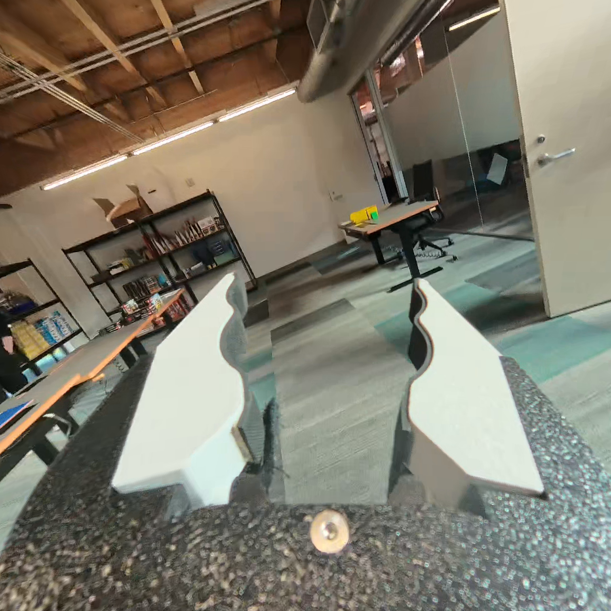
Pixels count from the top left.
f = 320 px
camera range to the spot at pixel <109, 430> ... 0.071 m
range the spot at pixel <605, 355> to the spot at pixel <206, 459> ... 2.008 m
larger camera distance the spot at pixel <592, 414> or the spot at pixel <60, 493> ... The spot at pixel <592, 414>
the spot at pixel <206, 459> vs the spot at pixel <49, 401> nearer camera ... The spot at pixel <206, 459>
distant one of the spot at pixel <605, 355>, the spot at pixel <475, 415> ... The spot at pixel <605, 355>
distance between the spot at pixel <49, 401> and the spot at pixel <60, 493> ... 2.127 m
